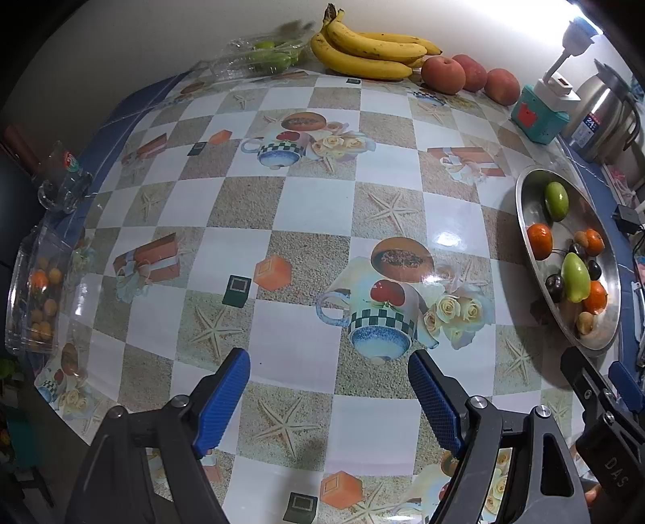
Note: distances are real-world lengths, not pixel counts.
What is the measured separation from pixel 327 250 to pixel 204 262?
0.349 ft

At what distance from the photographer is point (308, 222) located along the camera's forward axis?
0.206m

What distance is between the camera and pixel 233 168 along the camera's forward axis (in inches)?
9.03

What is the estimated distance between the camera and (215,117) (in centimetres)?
26.1

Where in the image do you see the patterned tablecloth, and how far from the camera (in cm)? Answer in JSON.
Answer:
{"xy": [323, 210], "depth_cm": 20.9}

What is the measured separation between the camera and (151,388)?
16.2 centimetres

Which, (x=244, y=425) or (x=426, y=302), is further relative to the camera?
(x=426, y=302)

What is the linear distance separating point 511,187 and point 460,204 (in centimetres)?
9.7

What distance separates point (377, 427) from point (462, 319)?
0.106 m

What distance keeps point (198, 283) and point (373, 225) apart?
0.516ft

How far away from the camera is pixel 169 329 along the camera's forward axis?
17.8cm

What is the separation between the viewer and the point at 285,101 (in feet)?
0.862

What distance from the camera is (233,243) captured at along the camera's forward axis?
201mm

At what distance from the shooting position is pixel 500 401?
0.504 ft

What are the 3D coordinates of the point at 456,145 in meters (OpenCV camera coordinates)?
(0.158, -0.169, 0.237)

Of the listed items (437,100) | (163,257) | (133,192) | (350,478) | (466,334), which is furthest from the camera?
(437,100)

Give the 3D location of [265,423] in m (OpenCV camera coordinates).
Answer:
(-0.045, 0.102, 0.156)

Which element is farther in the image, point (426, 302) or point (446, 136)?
point (446, 136)
